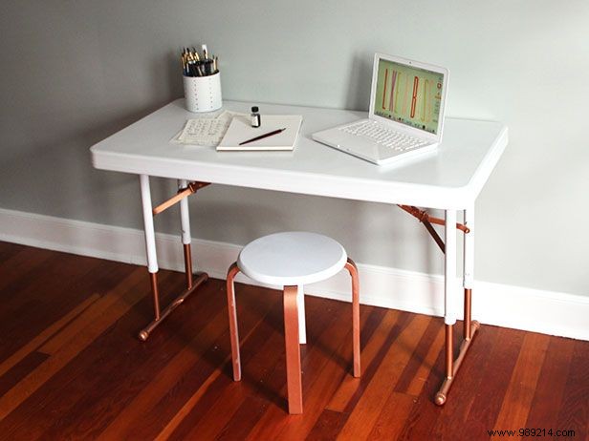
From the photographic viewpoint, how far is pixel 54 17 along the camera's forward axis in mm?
3293

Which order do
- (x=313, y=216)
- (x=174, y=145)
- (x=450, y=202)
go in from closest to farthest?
(x=450, y=202) → (x=174, y=145) → (x=313, y=216)

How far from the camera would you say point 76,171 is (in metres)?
3.54

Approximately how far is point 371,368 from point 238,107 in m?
0.99

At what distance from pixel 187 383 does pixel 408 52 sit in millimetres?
1261

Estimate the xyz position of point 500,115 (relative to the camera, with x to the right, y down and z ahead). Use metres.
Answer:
(0.65, -0.33, 2.75)

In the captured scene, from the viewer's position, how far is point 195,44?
3100 mm

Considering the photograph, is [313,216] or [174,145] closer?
[174,145]

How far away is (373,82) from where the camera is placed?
2760 mm

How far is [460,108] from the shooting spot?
9.14 feet

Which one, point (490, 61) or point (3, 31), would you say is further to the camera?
point (3, 31)

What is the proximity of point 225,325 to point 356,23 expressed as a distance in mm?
1132

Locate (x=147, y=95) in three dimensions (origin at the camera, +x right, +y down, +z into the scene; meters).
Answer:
(-0.55, -0.47, 3.27)

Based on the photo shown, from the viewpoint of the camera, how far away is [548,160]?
275 cm

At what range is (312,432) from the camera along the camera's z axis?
254 cm

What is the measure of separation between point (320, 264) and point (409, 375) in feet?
1.73

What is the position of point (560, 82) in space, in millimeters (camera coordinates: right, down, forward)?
(800, -415, 2639)

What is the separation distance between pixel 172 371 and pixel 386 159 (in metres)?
1.01

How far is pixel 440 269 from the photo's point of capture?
120 inches

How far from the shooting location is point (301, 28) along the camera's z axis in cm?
291

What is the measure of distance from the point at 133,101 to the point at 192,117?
49 cm

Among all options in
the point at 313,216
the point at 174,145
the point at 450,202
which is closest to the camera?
the point at 450,202

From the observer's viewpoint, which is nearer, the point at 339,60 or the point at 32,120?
the point at 339,60
